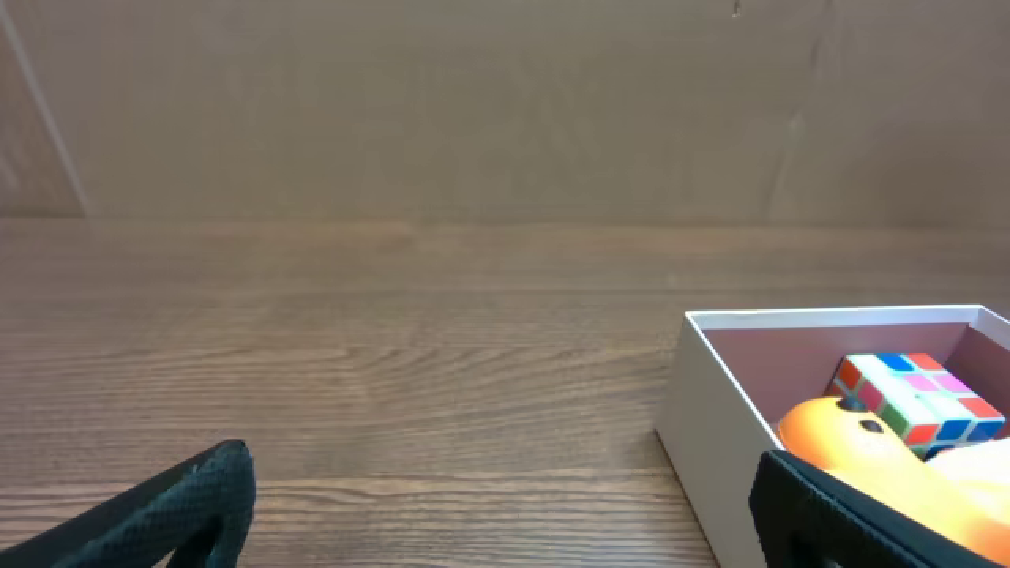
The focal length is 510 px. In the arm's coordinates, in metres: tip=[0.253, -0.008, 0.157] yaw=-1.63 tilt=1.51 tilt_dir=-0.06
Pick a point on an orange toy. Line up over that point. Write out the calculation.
Orange toy: at (832, 434)
Spot straight below the gripper: below the picture
Offset right in the picture ~ 0.164 m
Offset up in the picture ~ 0.115 m
Picture right, in the arm's axes = (cos(yaw), sin(yaw)) = (cos(-1.63), sin(-1.63)) = (-0.059, -0.998)
Picture up, in the arm's axes = (-sin(yaw), cos(yaw)) = (0.998, -0.059)
Move = offset right * picture right + offset up * picture up = 0.164 * (-0.059, -0.998) + 0.115 * (0.998, -0.059) = (0.105, -0.170) m
Target = tip + move = (0.253, -0.008) + (0.105, -0.170) = (0.358, -0.178) m
Length of the move = sqrt(0.105**2 + (-0.170)**2) = 0.200 m
Already lined up (within 0.02 m)? 0.200 >= 0.02, so no
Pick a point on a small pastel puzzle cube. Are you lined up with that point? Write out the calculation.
Small pastel puzzle cube: at (927, 404)
Spot straight below the gripper: below the picture
Offset right in the picture ~ 0.237 m
Offset up in the picture ~ 0.145 m
Picture right, in the arm's axes = (cos(yaw), sin(yaw)) = (cos(-1.63), sin(-1.63)) = (-0.059, -0.998)
Picture up, in the arm's axes = (-sin(yaw), cos(yaw)) = (0.998, -0.059)
Move = offset right * picture right + offset up * picture up = 0.237 * (-0.059, -0.998) + 0.145 * (0.998, -0.059) = (0.131, -0.245) m
Target = tip + move = (0.253, -0.008) + (0.131, -0.245) = (0.384, -0.253) m
Length of the move = sqrt(0.131**2 + (-0.245)**2) = 0.278 m
Lined up (within 0.02 m)? 0.278 >= 0.02, so no
